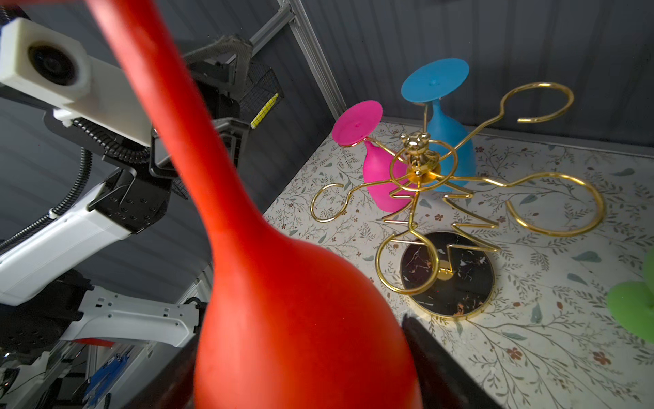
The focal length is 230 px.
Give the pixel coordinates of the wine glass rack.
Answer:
[416,166]

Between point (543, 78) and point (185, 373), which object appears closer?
point (185, 373)

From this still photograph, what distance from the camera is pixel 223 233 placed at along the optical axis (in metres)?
0.048

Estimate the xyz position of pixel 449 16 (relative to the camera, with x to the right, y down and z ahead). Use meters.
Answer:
(0.272, -0.352, 0.467)

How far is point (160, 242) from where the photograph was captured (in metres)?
0.697

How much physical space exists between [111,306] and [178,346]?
44.5 cm

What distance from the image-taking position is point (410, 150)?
0.225 meters

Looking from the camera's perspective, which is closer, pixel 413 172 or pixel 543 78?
pixel 413 172

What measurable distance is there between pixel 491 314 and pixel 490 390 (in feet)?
1.363

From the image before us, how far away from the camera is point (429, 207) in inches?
20.82

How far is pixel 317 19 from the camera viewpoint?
0.703m

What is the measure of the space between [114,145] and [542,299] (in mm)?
603

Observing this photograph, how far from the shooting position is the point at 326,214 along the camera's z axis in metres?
0.674

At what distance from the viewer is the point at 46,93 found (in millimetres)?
137

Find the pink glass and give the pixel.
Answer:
(382, 166)

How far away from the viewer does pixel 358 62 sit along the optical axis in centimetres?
72.2

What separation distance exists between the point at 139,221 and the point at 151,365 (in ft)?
0.880

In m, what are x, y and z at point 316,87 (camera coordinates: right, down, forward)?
(-0.001, -0.398, 0.865)
